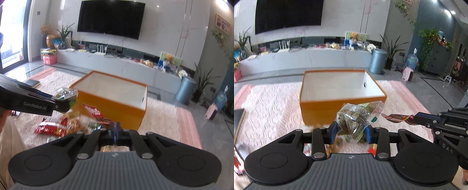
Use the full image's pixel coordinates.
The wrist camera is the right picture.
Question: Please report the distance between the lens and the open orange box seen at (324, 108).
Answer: 1.0 feet

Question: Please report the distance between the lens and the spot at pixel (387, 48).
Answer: 6.0 feet

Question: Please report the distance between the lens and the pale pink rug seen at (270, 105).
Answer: 1.3 feet

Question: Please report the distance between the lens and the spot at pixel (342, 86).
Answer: 1.7 feet

